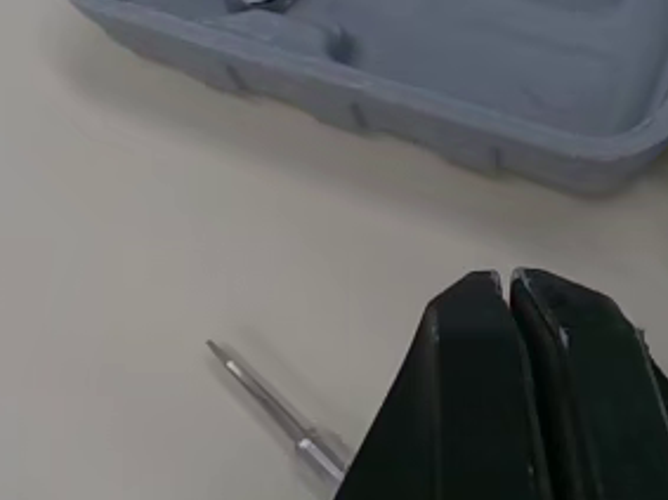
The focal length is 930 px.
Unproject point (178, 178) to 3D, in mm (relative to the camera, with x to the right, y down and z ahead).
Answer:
(-29, -14, 179)

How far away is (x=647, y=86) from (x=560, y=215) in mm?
29

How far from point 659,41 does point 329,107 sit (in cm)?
6.2

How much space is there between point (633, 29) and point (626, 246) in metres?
0.042

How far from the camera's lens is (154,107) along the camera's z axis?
0.610ft

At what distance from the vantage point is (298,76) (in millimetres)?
163

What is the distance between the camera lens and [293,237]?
0.170 m

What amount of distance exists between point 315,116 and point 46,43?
63 millimetres

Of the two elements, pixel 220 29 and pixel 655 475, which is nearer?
pixel 655 475

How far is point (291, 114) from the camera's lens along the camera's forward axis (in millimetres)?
179

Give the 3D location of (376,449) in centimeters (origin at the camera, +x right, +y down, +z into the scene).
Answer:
(0.3, 1.5, 7.1)

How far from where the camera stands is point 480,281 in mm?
92

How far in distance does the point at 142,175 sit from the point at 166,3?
0.118ft

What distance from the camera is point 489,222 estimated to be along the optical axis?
0.532ft

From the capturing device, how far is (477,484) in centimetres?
6.3

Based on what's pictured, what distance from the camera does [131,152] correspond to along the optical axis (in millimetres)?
184

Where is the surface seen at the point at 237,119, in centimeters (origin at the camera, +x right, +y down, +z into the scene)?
(-1.8, -2.5, 18.1)

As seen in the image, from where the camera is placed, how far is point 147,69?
0.190 metres

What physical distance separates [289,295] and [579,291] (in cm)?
8.7

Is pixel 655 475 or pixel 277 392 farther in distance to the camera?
pixel 277 392
